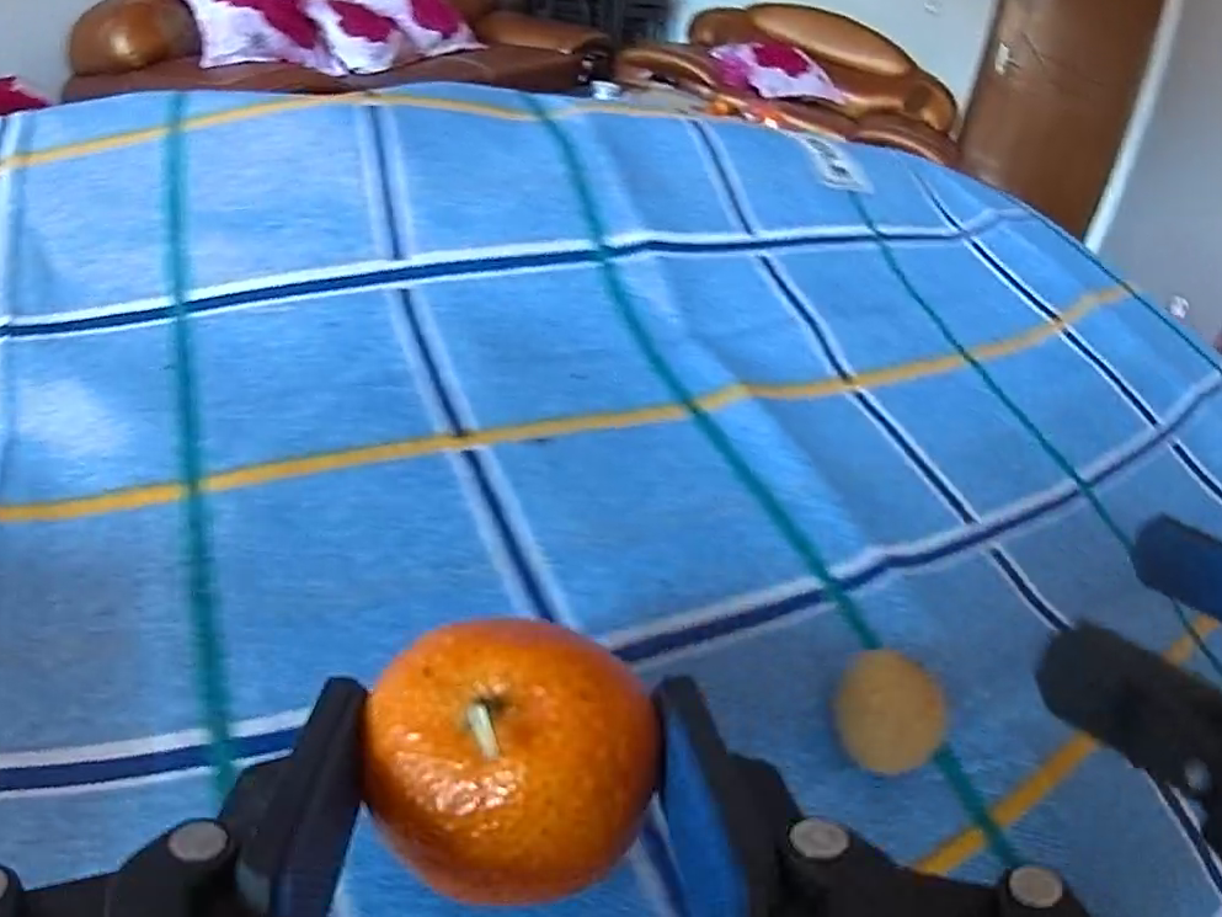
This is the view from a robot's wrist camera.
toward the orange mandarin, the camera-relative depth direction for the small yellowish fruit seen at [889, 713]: closer
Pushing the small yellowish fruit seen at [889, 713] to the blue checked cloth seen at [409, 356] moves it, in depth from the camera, farther
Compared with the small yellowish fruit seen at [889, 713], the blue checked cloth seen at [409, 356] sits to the left in the photo.
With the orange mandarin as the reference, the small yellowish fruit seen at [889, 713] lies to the right in the picture.
